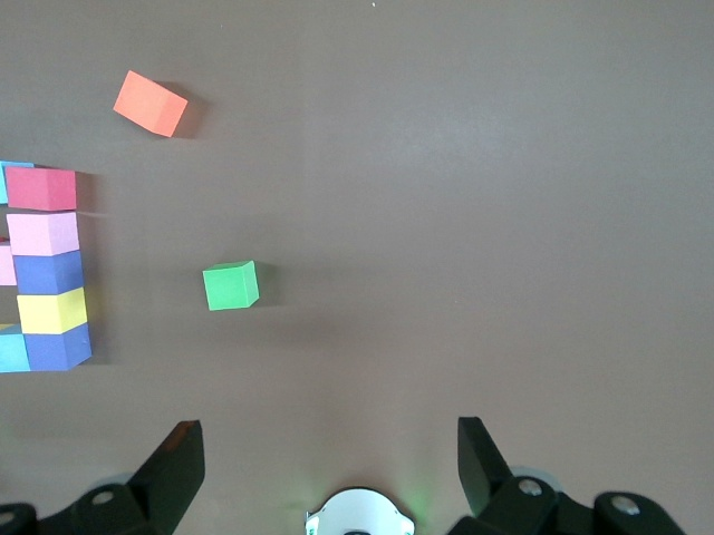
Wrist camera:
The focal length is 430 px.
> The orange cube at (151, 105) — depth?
Around 58.4 cm.
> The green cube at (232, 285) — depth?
Around 62.6 cm.
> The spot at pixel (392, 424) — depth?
Around 72.3 cm.
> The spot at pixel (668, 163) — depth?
Around 62.8 cm.
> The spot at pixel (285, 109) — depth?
Around 63.5 cm.
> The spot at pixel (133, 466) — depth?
Around 75.8 cm.
